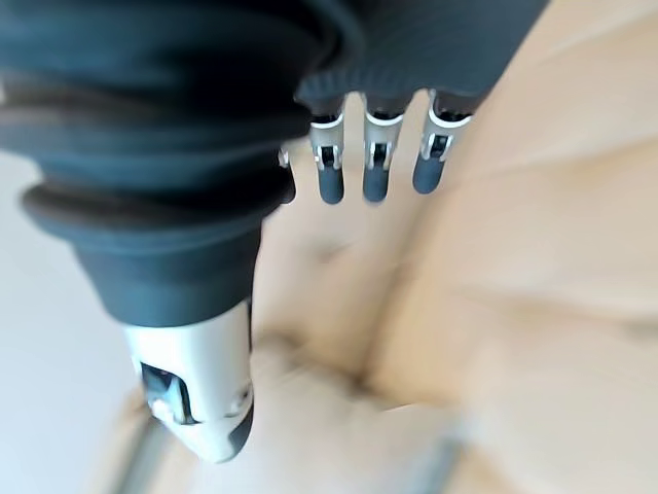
- Let me know the depth of the point at column 344, row 20. Measure in centimeters. Just the number.
= 5.1
- whats closer to the camera the point at column 236, row 170 or the point at column 195, row 407
= point at column 236, row 170
- What's the distance between the point at column 344, row 20 and the point at column 236, row 170 in centimeters? Just the number.
= 3.1
